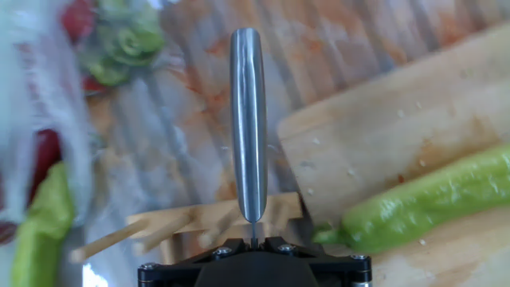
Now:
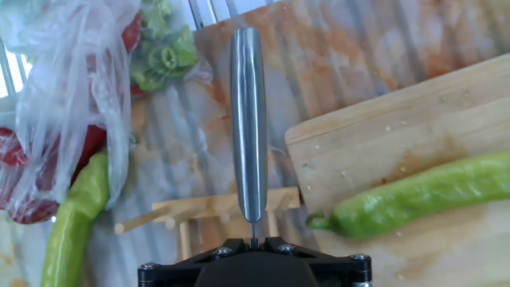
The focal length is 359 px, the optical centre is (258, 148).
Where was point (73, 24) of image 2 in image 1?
out of view
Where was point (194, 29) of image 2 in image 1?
[158, 6]
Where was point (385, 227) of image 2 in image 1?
[406, 236]
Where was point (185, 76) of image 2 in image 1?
[152, 64]
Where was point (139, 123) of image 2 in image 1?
[103, 124]
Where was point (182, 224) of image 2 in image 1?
[165, 240]
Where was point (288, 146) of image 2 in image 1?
[282, 141]
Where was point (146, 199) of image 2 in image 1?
[121, 212]
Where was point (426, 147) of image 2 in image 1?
[450, 134]
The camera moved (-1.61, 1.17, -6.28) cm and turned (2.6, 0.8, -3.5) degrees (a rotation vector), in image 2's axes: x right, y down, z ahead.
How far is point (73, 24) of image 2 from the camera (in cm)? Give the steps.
Match in image 1: out of view, so can't triangulate
Estimated depth ~ 29.0 cm
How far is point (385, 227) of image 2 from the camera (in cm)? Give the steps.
Match in image 1: (406, 236)
Lens distortion: small
Without the rotation = (406, 236) rotated by (-2.6, -0.8, 3.5) degrees = (396, 262)
Disparity in y = 262 - 227 = 35 px
Pixels from centre = 262 - 148 = 114 px
Depth = (focal length * move down - pixels from centre * move ahead) / disparity = (359 * 1.17 - 114 * (-6.28)) / 35 = (420.03 - (-715.92)) / 35 = 1135.95 / 35 = 32.5 cm
